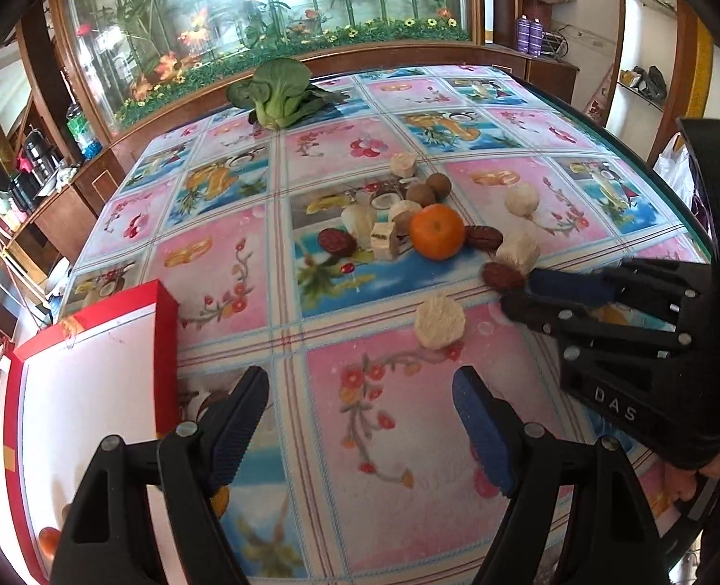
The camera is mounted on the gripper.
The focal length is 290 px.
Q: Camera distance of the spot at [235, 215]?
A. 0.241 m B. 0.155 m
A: A
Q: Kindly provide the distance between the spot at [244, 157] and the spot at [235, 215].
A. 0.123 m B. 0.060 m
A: A
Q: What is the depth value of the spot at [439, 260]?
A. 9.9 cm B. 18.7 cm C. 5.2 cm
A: B
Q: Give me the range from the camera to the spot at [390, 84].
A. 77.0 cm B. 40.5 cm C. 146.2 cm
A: B
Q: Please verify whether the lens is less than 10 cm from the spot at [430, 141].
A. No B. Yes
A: A
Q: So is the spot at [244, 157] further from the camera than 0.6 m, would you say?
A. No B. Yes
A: A
